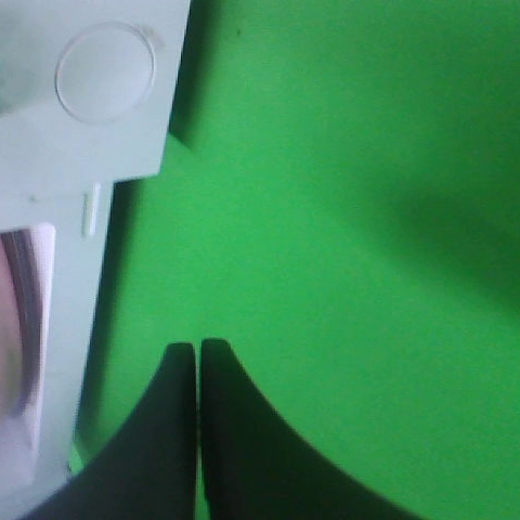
(1) What gripper opening do I need for the round button seen at column 105, row 73?
Solution: 33mm wide.
(2) camera to the round button seen at column 105, row 73 distance pls
Solution: Roughly 173mm from the viewpoint.
